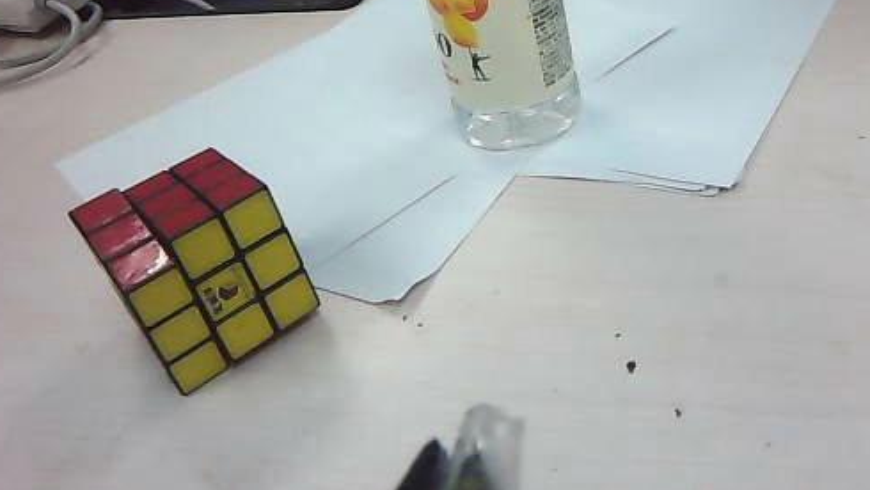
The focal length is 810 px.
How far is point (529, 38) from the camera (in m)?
0.36
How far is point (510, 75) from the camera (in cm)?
36.7
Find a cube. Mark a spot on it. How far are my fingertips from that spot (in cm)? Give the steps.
Where the fingertips would meet: at (449, 453), depth: about 9.6 cm
Cube: at (192, 244), depth: about 27.8 cm
Ahead = object depth - fingertip depth = 27.8 - 9.6 = 18.2 cm
Right of the fingertips: about -10.5 cm
Down from the fingertips: about -0.1 cm
Distance = sqrt(ahead^2 + right^2 + down^2) = sqrt(18.2^2 + (-10.5)^2 + (-0.1)^2) = 21.0 cm
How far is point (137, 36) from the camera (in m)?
0.60
